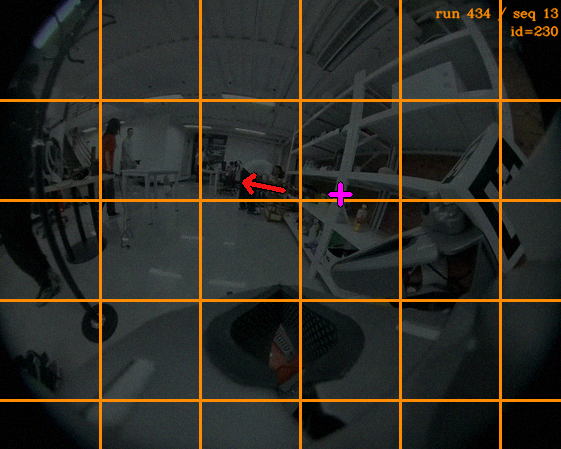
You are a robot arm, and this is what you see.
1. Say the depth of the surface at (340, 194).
about 0.97 metres
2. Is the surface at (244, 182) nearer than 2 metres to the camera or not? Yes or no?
no
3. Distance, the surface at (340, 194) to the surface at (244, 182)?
about 2.05 metres
